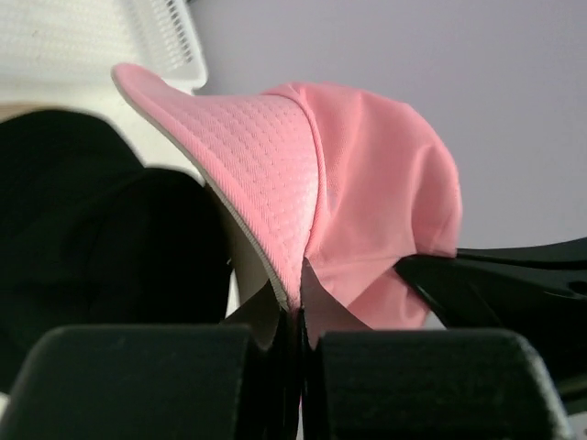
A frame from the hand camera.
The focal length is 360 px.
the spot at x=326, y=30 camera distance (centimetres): 66.7
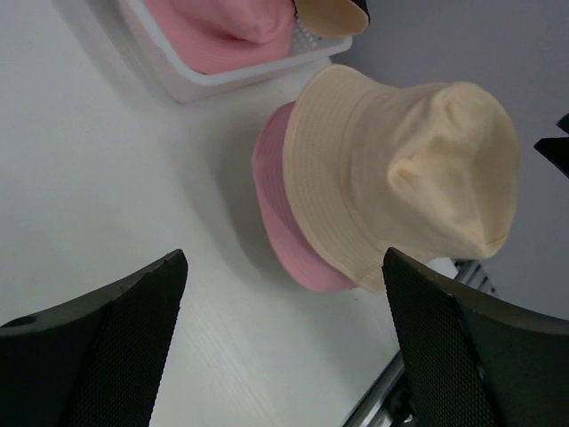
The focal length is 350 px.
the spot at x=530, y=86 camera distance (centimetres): 56.3
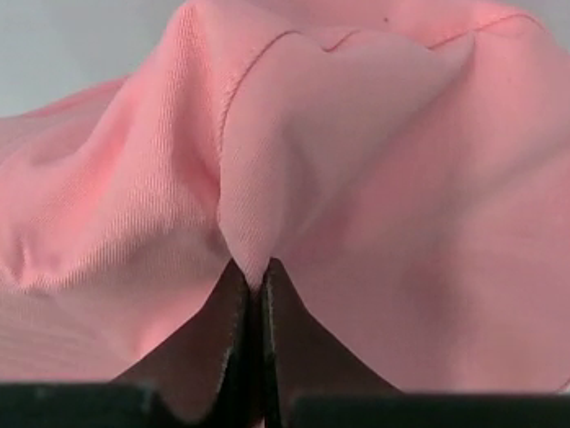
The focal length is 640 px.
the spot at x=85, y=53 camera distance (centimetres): 36.7
